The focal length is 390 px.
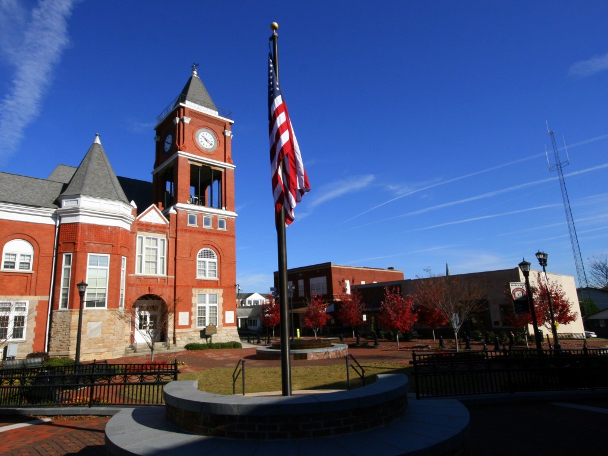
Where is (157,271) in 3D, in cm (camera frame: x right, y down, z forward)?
(-1168, 342, 3004)

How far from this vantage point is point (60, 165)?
31369 mm

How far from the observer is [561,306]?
100ft

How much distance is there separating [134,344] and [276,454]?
84.4 ft

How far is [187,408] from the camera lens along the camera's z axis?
5984 millimetres

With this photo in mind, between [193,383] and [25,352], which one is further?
[25,352]

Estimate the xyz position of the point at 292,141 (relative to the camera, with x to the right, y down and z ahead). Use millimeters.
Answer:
(-245, -1726, 7685)

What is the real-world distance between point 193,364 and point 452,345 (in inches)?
765

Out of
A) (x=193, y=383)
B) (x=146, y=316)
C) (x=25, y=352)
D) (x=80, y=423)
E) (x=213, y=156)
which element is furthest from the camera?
(x=213, y=156)

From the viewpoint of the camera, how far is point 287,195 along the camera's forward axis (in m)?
7.51

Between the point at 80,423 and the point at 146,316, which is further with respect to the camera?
the point at 146,316

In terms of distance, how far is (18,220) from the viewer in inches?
944

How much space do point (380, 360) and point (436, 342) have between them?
1468 cm

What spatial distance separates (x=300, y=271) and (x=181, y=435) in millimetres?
49739

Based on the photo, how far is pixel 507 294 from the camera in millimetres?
33926

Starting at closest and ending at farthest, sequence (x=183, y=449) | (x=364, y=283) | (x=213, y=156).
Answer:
1. (x=183, y=449)
2. (x=213, y=156)
3. (x=364, y=283)

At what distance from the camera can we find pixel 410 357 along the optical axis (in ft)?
72.6

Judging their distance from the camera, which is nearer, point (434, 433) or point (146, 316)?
point (434, 433)

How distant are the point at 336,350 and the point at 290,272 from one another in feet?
113

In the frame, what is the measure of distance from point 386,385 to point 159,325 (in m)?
20.2

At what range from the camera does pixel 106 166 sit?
27.7 metres

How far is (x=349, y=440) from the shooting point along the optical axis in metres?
5.44

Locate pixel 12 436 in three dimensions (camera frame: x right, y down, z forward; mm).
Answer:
(-6685, 4761, 8464)
